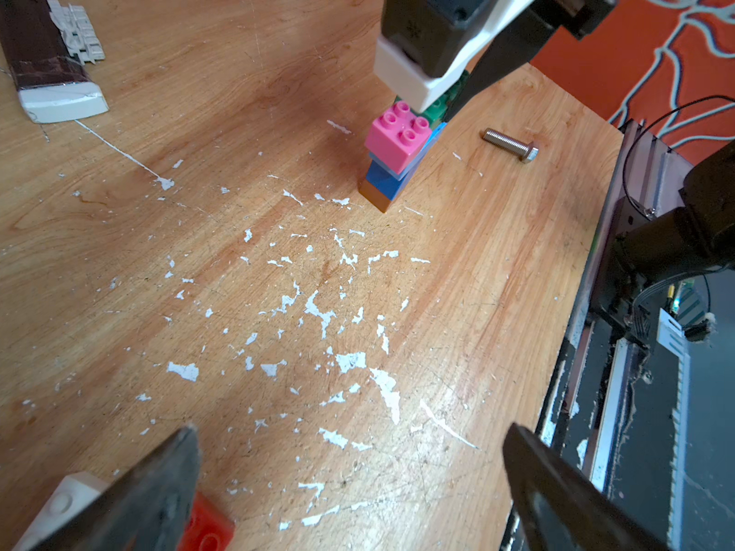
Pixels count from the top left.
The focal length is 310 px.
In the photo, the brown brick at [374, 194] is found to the right of the gripper.
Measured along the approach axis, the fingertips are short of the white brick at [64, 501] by 2.1 cm.
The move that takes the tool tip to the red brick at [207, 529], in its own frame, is 7.0 cm left, 9.2 cm down and 2.0 cm forward.
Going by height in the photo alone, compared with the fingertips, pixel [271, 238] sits higher.
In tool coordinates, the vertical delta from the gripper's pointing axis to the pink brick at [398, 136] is 6.7 cm up.
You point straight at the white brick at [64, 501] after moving 13.4 cm left and 7.0 cm down.
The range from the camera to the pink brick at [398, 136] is 20.8 cm.
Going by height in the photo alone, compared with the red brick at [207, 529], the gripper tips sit higher.
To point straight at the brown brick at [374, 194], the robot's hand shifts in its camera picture up.
